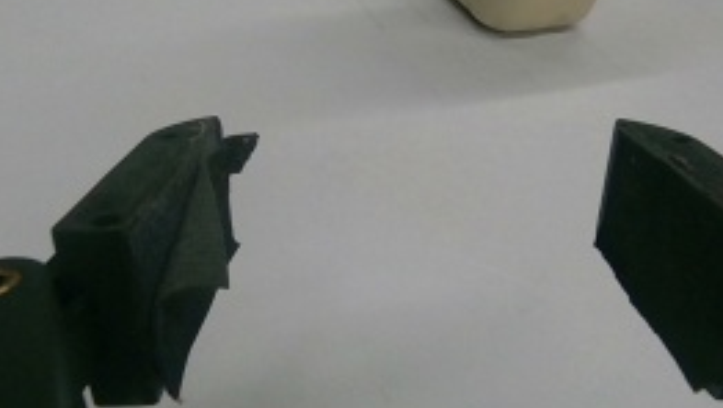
**what is distance between the surface at column 412, row 224 and the surface at column 34, row 84
(A) 14.0 inches (B) 6.6 inches**
B

**Which one's further back, the surface at column 34, row 84 or the surface at column 649, row 153?
(A) the surface at column 34, row 84 (B) the surface at column 649, row 153**
A

**How far from the camera would you say the surface at column 572, row 345 is?
(A) 16.1 inches (B) 8.0 inches (C) 32.3 inches (D) 4.0 inches**
B

**Length of the straight line joining the surface at column 172, row 158 and the surface at column 296, row 312?
(A) 2.2 inches (B) 9.0 inches (C) 1.1 inches (D) 4.4 inches**
D

**Q: distance between the surface at column 572, row 345 and the surface at column 429, row 301?
(A) 3.8 inches (B) 2.0 inches**
B

**please estimate depth for the surface at column 429, row 301
(A) 8.2 inches (B) 12.4 inches (C) 28.5 inches (D) 18.8 inches**
A

**What's the range from the camera to the surface at column 296, row 312?
(A) 25.0 inches (B) 13.9 inches (C) 7.8 inches (D) 44.8 inches**
C

